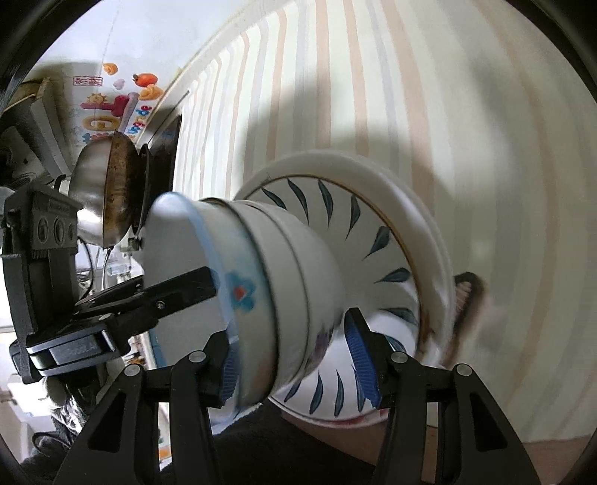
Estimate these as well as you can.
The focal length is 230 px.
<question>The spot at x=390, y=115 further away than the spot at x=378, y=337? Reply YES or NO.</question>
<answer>YES</answer>
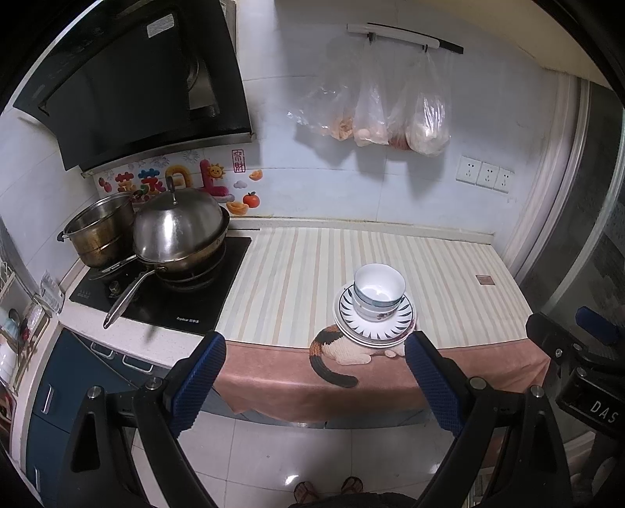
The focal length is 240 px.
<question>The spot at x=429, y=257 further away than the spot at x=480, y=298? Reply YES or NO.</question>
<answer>YES</answer>
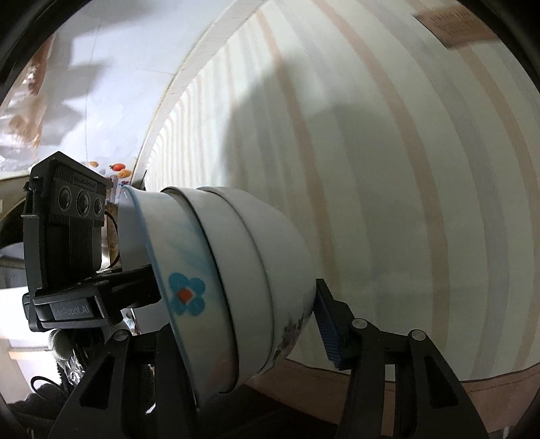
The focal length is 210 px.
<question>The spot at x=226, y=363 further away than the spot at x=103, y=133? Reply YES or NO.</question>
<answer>NO</answer>
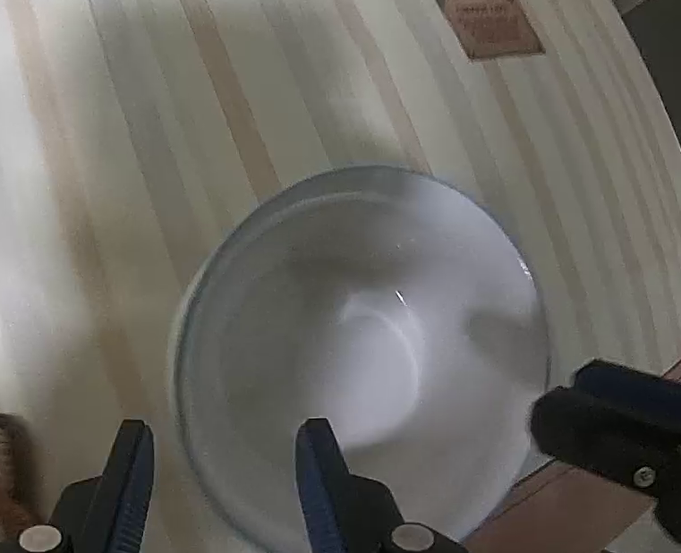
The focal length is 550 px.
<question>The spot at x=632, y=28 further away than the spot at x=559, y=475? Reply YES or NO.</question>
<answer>YES</answer>
